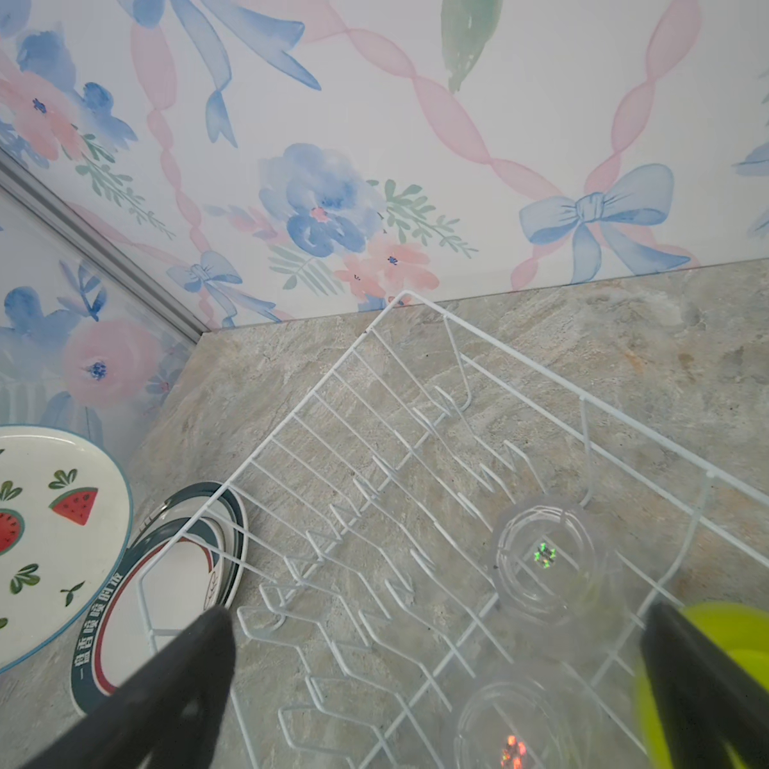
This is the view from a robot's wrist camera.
**Question:** From the wrist camera view, how far is the dish rack at pixel x=435, y=428 from the fingertips in cm? Reply in plain English.
**Answer:** Distance from the claw tips to the dish rack at pixel x=435, y=428 is estimated at 35.9 centimetres.

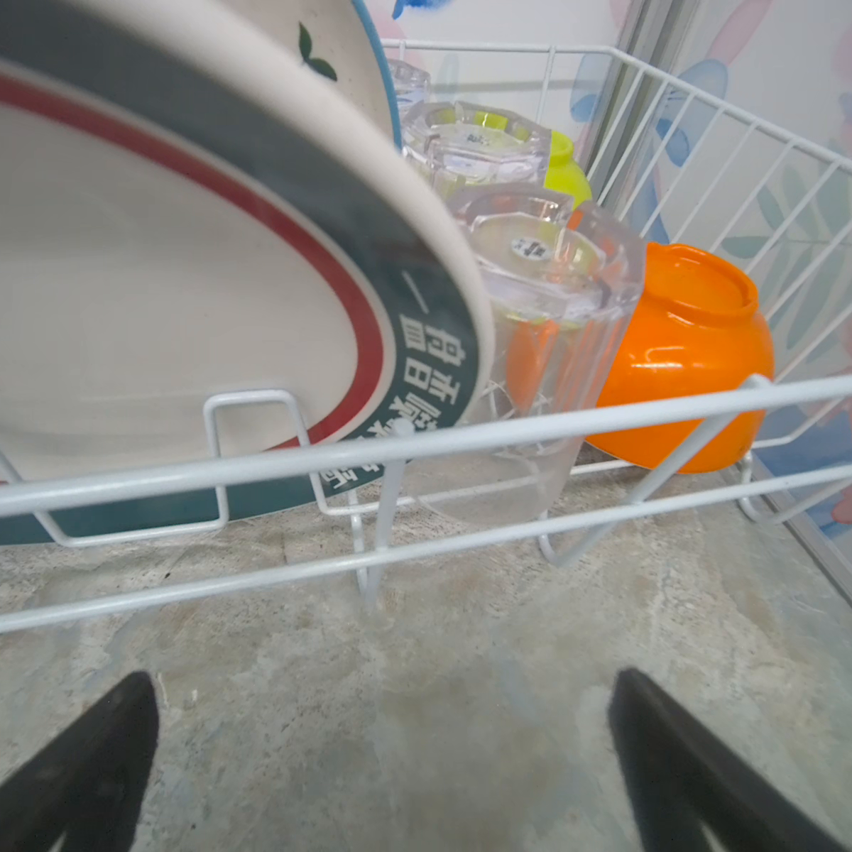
**Question:** From the wrist camera view, how far is the orange bowl at pixel x=698, y=339 from the fingertips in cm? Reply in plain English.
**Answer:** Distance from the claw tips to the orange bowl at pixel x=698, y=339 is estimated at 18.0 centimetres.

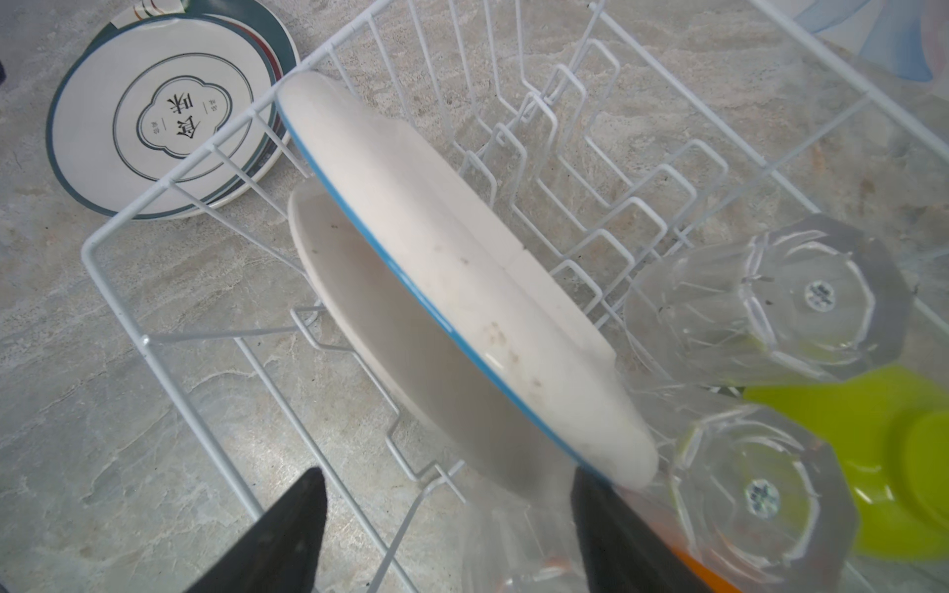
**Question:** From the wrist camera view, how far is the plate at pixel x=482, y=287 from the fingertips in cm? Reply in plain English.
**Answer:** Distance from the claw tips to the plate at pixel x=482, y=287 is estimated at 5.9 centimetres.

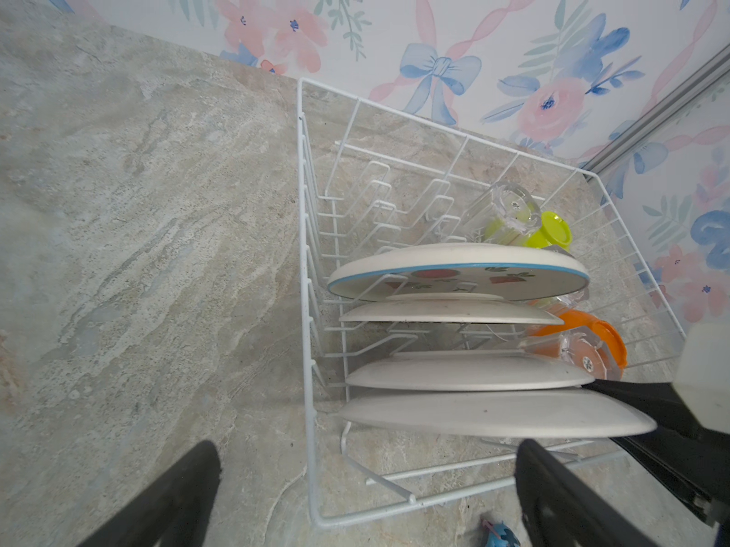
**Question:** From the wrist camera view, how far is the dish rack at pixel x=394, y=172 from the fingertips in cm? Reply in plain English.
**Answer:** Distance from the claw tips to the dish rack at pixel x=394, y=172 is estimated at 42.9 centimetres.

